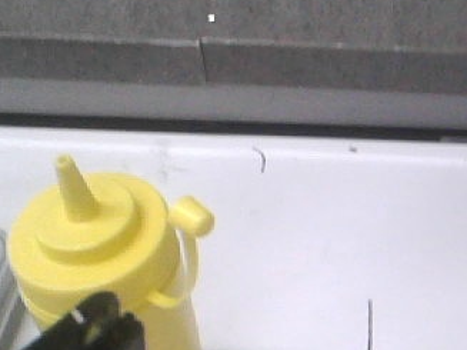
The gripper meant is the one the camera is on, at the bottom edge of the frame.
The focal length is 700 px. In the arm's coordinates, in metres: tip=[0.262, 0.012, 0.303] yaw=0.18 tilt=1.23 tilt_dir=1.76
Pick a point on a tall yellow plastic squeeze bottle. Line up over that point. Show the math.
Tall yellow plastic squeeze bottle: pixel (94, 233)
Spot straight below the gripper: below the image
Gap right in the image ≈ -0.091 m
Gap up in the image ≈ 0.107 m
Image right, in the arm's axes = (cos(yaw), sin(yaw)) = (cos(0.18), sin(0.18)) = (0.984, 0.179)
Image up, in the arm's axes = (-sin(yaw), cos(yaw)) = (-0.179, 0.984)
Move = gap right × image right + gap up × image up = -0.091 × (0.984, 0.179) + 0.107 × (-0.179, 0.984) = (-0.109, 0.089) m
New position = tip + move = (0.262, 0.012) + (-0.109, 0.089) = (0.153, 0.101) m
Distance to move = √((-0.109)² + 0.089²) = 0.141 m
Already lined up (within 0.02 m)? 0.141 ≥ 0.02, so no
